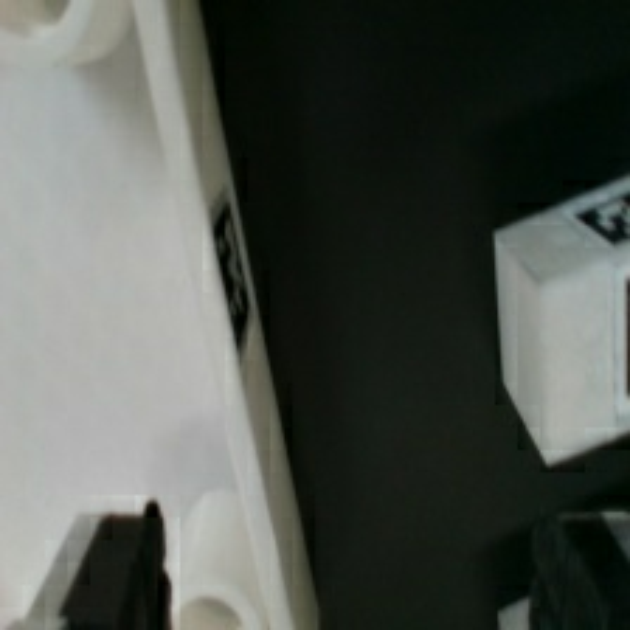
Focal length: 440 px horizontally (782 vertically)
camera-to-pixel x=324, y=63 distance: 122 millimetres.
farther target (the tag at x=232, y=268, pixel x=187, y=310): Pixel x=187, y=310.
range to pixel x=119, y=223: 126 millimetres.
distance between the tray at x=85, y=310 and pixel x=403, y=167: 96 millimetres.
